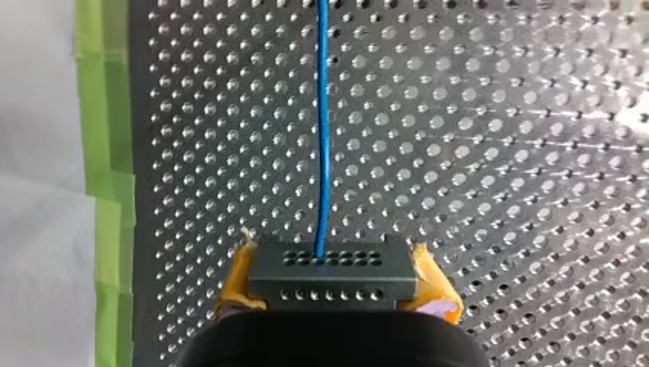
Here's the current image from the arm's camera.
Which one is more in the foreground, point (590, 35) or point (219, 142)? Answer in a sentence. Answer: Point (590, 35) is nearer.
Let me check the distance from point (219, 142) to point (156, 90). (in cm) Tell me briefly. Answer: Roughly 6.8 cm in a straight line.
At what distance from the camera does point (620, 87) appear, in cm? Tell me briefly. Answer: Looks like 30.1 cm.
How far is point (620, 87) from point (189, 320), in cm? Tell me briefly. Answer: Just about 38.6 cm.
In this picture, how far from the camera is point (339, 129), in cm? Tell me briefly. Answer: Roughly 35.2 cm from the viewpoint.
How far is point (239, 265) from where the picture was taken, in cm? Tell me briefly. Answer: Somewhere near 12.3 cm.
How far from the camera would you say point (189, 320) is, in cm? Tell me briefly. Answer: 42.2 cm or so.
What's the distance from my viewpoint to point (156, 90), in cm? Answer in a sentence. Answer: It's 38.3 cm away.
